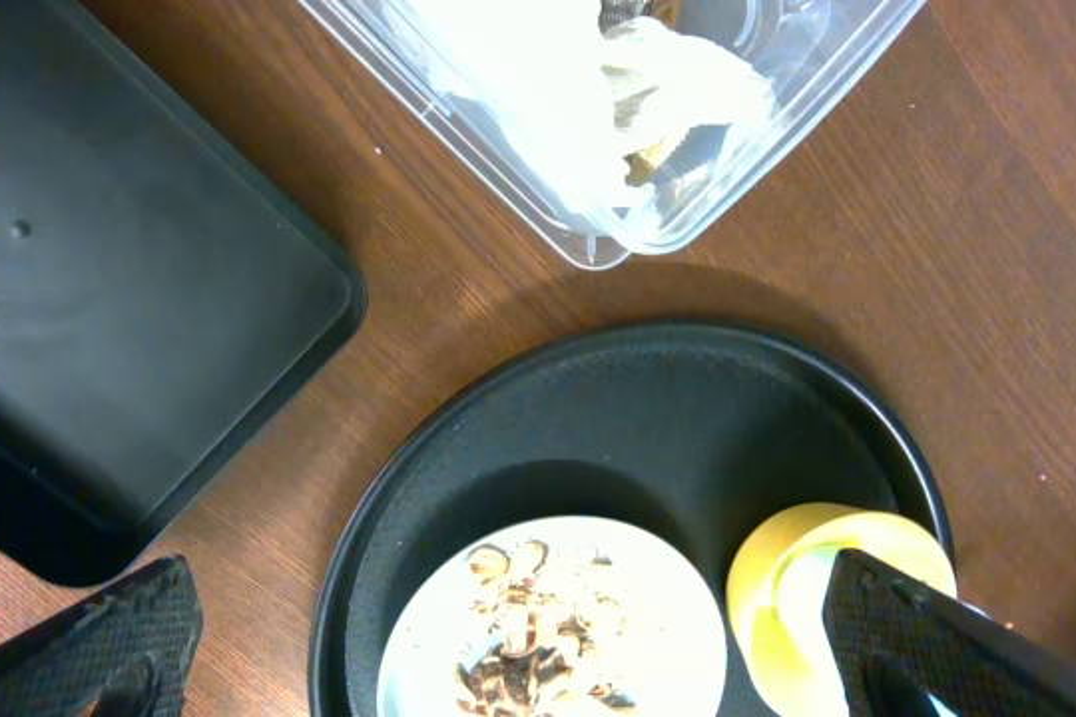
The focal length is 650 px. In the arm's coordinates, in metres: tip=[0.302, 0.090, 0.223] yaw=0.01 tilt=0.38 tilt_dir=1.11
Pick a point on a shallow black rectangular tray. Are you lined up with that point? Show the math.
Shallow black rectangular tray: pixel (124, 297)
Where the gripper would land: (434, 372)
Gap right in the image ≈ -0.140 m
Gap up in the image ≈ 0.037 m
Image right, in the arm's axes = (cos(yaw), sin(yaw)) = (cos(0.01), sin(0.01)) = (1.000, 0.010)
Image up, in the arm's axes = (-sin(yaw), cos(yaw)) = (-0.010, 1.000)
Move = gap right × image right + gap up × image up = -0.140 × (1.000, 0.010) + 0.037 × (-0.010, 1.000) = (-0.140, 0.036) m
New position = tip + move = (0.302, 0.090) + (-0.140, 0.036) = (0.162, 0.126) m
Distance to move = √((-0.140)² + 0.036²) = 0.145 m
Lined up (within 0.02 m)? 0.145 ≥ 0.02, so no
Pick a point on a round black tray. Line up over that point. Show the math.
Round black tray: pixel (668, 427)
Where the gripper would land: (434, 372)
Gap right in the image ≈ 0.124 m
Gap up in the image ≈ -0.031 m
Image right, in the arm's axes = (cos(yaw), sin(yaw)) = (cos(0.01), sin(0.01)) = (1.000, 0.010)
Image up, in the arm's axes = (-sin(yaw), cos(yaw)) = (-0.010, 1.000)
Move = gap right × image right + gap up × image up = 0.124 × (1.000, 0.010) + (-0.031) × (-0.010, 1.000) = (0.124, -0.030) m
New position = tip + move = (0.302, 0.090) + (0.124, -0.030) = (0.426, 0.060) m
Distance to move = √(0.124² + (-0.030)²) = 0.128 m
Lined up to begin with (within 0.02 m)? 0.128 ≥ 0.02, so no
